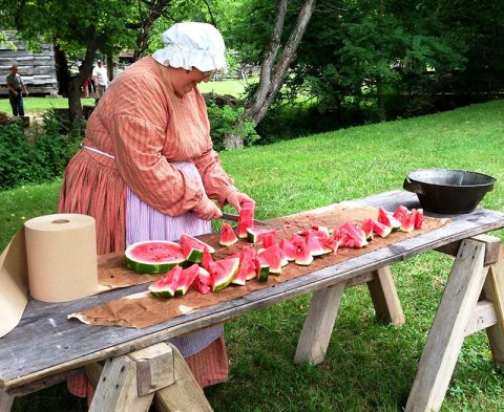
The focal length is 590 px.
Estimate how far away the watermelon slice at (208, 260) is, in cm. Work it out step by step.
Edges: (205, 246), (209, 271)
Physical span: about 10.3 cm
Span in pixels = sqrt((209 - 205)^2 + (271 - 246)^2) = 25 px
Depth = focal length * physical span / span in pixels = 590 * 10.3 / 25 = 243.1 cm
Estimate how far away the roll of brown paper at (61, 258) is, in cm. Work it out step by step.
Edges: (60, 213), (60, 302)
Physical span: about 30.9 cm
Span in pixels = 302 - 213 = 89 px
Depth = focal length * physical span / span in pixels = 590 * 30.9 / 89 = 204.8 cm
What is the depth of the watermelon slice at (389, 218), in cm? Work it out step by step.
Edges: (378, 213), (400, 226)
Physical span: about 13.1 cm
Span in pixels = sqrt((400 - 378)^2 + (226 - 213)^2) = 26 px
Depth = focal length * physical span / span in pixels = 590 * 13.1 / 26 = 297.3 cm
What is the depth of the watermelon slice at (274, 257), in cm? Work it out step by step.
Edges: (267, 247), (280, 273)
Physical span: about 11.9 cm
Span in pixels = sqrt((280 - 267)^2 + (273 - 247)^2) = 29 px
Depth = focal length * physical span / span in pixels = 590 * 11.9 / 29 = 242.1 cm
